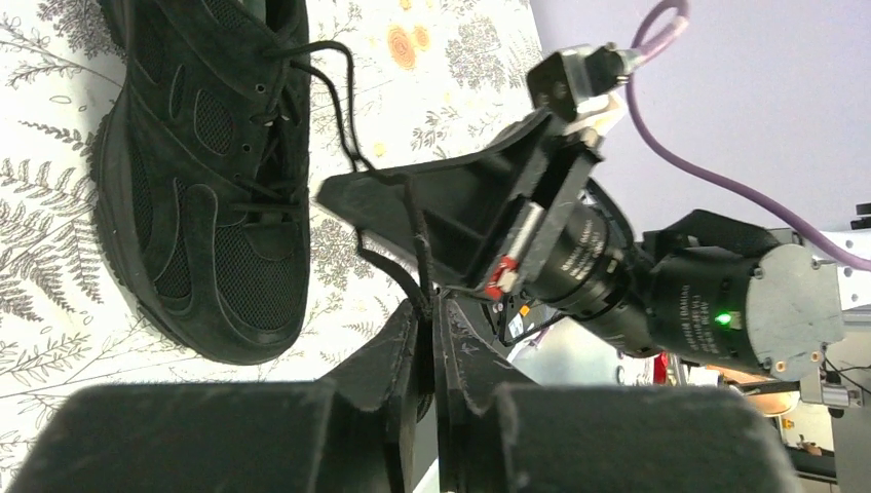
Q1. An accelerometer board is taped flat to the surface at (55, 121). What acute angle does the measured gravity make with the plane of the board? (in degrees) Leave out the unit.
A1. 90

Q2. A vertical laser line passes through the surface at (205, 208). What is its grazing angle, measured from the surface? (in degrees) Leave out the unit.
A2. 47

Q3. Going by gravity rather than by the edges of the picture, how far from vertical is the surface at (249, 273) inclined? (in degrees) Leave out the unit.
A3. 64

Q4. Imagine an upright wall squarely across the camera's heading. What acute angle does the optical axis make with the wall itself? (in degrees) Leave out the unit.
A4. 51

